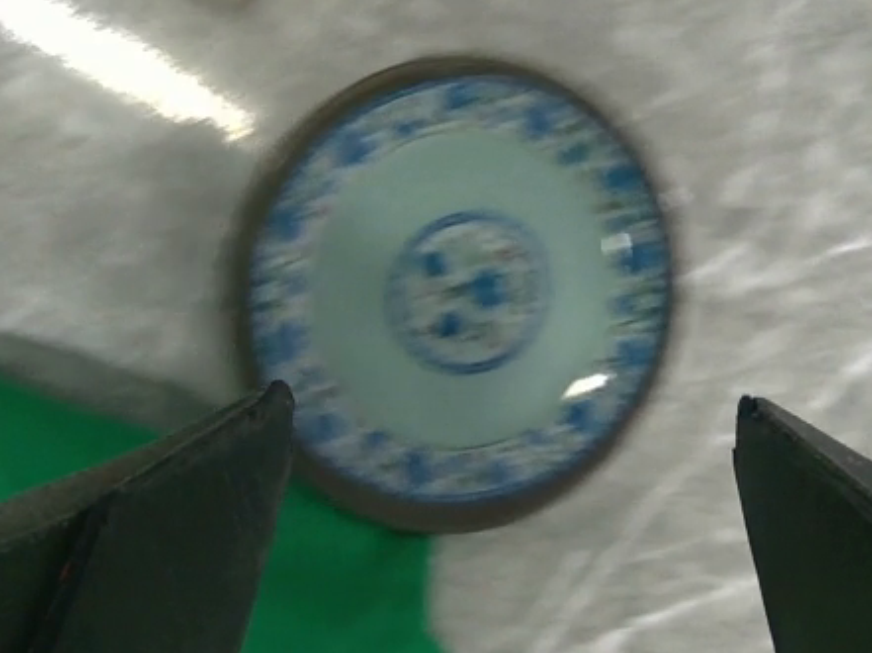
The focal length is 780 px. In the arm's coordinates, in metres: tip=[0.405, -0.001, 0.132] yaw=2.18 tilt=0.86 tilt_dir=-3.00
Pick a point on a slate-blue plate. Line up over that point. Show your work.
Slate-blue plate: pixel (455, 258)
Where the gripper would land: (368, 330)
Gap right in the picture ≈ 0.029 m
Gap up in the picture ≈ 0.022 m
Picture right, in the arm's axes = (cos(yaw), sin(yaw)) = (cos(2.18), sin(2.18)) = (-0.572, 0.820)
Picture up, in the arm's axes = (-sin(yaw), cos(yaw)) = (-0.820, -0.572)
Move = gap right × picture right + gap up × picture up = 0.029 × (-0.572, 0.820) + 0.022 × (-0.820, -0.572) = (-0.035, 0.011) m
Goal = tip + move = (0.405, -0.001) + (-0.035, 0.011) = (0.370, 0.010) m
Length of the move = √((-0.035)² + 0.011²) = 0.037 m
Already lined up (within 0.02 m)? 0.037 ≥ 0.02, so no
